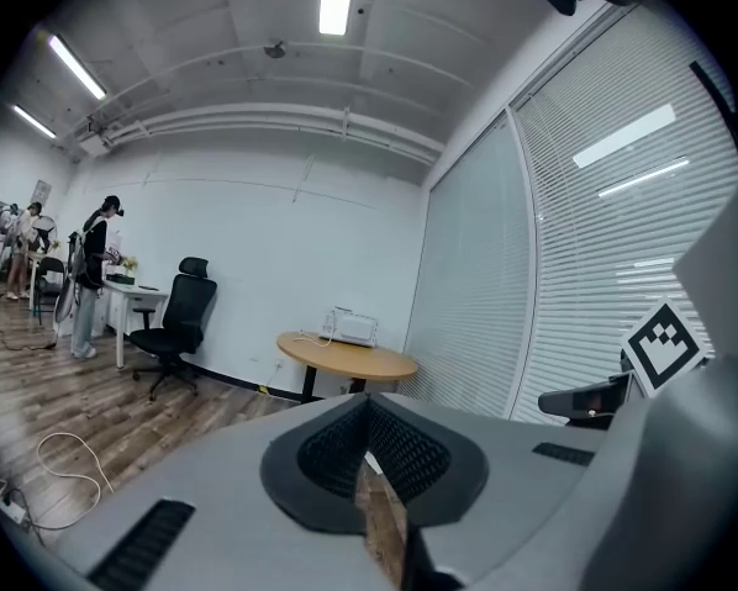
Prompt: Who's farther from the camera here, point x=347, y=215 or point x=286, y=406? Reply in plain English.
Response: Seen from the camera, of point x=347, y=215 and point x=286, y=406 the further one is point x=347, y=215.

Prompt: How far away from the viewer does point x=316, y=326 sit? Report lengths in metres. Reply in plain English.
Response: The distance between the lens and point x=316, y=326 is 1.72 metres.

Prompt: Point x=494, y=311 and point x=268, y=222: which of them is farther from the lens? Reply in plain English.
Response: Comparing how far point x=494, y=311 and point x=268, y=222 are from the camera, the farther is point x=268, y=222.

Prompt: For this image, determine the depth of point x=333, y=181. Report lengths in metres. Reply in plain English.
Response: Measured from the camera, point x=333, y=181 is 1.83 metres away.

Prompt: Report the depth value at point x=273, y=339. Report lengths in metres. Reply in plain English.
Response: Point x=273, y=339 is at a depth of 1.64 metres.

